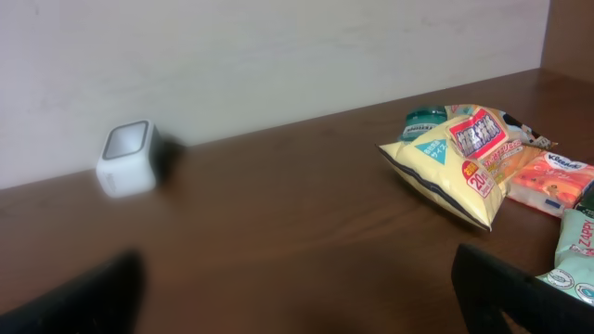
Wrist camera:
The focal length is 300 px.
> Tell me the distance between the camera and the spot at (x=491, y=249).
About 27.6 centimeters.
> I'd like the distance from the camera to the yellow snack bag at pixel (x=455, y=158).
Estimated at 27.8 centimeters.
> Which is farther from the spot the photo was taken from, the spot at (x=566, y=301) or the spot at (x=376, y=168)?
Farther: the spot at (x=376, y=168)
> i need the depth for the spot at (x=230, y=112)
I'd estimate 58.4 centimeters.
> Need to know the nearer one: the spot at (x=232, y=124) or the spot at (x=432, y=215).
The spot at (x=432, y=215) is closer to the camera.
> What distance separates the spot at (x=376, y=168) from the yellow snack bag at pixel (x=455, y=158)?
15.1 centimeters or so.
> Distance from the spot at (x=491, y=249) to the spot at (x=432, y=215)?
It's about 6.4 centimeters.
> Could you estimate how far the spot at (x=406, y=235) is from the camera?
Roughly 31.2 centimeters from the viewpoint.
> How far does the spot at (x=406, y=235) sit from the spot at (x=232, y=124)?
I'd say 40.4 centimeters.
